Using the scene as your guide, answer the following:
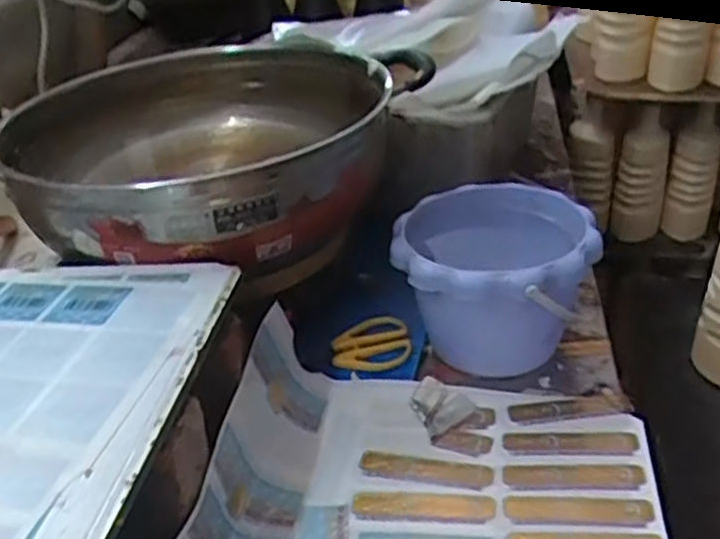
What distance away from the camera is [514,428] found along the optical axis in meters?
0.564

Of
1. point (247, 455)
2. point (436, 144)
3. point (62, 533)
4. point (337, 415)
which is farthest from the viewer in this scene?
point (436, 144)

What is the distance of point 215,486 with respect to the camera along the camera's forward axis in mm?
477

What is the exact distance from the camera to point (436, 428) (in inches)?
22.53

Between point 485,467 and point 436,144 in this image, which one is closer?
point 485,467

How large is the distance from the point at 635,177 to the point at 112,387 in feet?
3.535

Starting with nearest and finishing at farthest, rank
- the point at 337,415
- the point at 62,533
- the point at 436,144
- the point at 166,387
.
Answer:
the point at 62,533 < the point at 166,387 < the point at 337,415 < the point at 436,144

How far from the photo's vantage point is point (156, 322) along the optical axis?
1.600ft

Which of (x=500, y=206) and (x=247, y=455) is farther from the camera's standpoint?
(x=500, y=206)

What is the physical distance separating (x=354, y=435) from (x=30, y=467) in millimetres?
244

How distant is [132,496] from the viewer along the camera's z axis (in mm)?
379

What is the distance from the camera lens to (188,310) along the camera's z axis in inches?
19.36

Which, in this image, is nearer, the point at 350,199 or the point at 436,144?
the point at 350,199

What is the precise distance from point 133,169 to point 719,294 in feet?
2.512

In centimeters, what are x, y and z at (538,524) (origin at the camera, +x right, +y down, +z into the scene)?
(11.3, 16.2, 49.2)

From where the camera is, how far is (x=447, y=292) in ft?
1.808

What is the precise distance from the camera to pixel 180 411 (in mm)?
436

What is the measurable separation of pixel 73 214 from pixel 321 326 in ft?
0.731

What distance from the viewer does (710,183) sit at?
1327 millimetres

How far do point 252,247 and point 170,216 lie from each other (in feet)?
0.206

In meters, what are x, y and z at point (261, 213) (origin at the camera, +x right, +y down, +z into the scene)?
(-0.068, -0.039, 0.535)

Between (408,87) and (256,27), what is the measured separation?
0.684 meters

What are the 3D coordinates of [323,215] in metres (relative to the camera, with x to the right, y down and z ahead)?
(-0.027, -0.041, 0.588)
